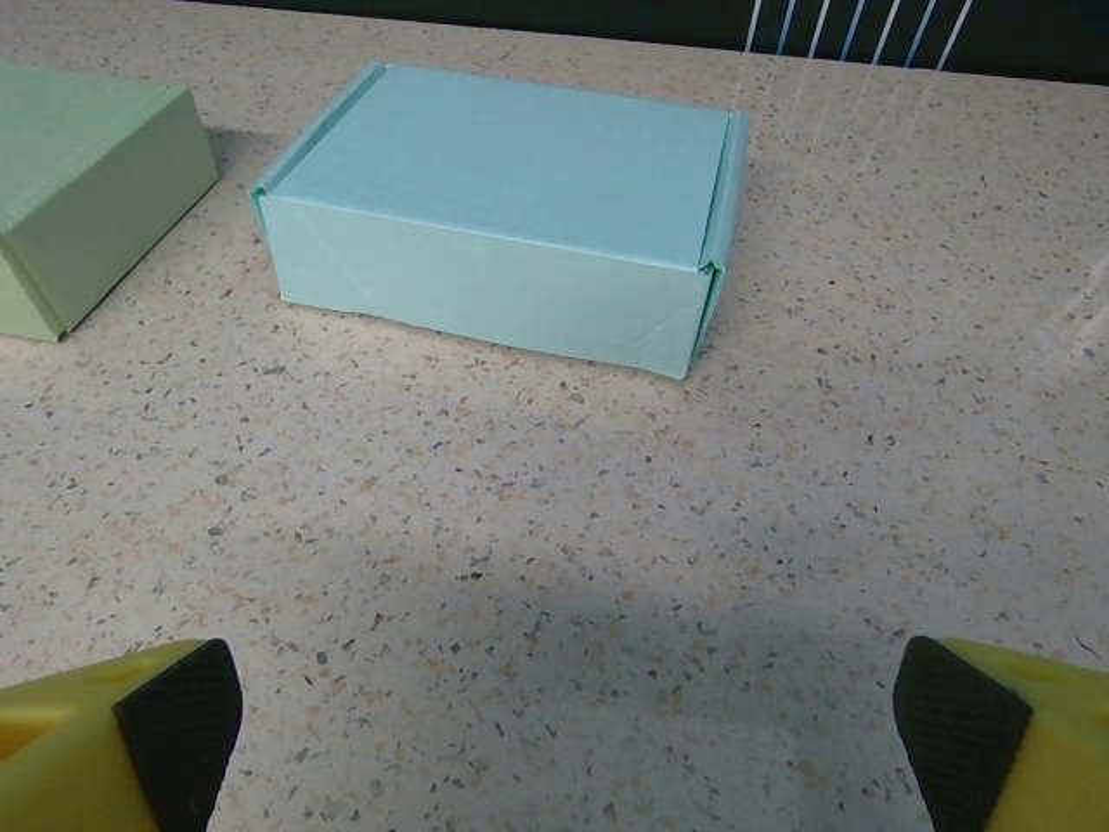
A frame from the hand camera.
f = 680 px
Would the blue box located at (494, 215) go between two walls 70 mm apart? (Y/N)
N
